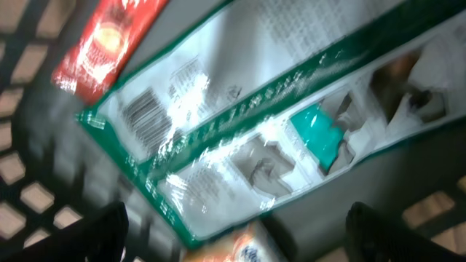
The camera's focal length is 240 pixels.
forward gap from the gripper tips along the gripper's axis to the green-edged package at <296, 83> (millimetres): 67
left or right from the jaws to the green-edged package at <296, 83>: right
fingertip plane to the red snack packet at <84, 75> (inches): 3.2
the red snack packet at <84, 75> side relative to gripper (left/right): left
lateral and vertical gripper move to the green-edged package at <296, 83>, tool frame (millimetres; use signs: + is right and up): 37, 36
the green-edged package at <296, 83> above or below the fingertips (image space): above
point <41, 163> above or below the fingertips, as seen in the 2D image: above
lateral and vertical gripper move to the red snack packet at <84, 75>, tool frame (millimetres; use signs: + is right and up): -97, 38
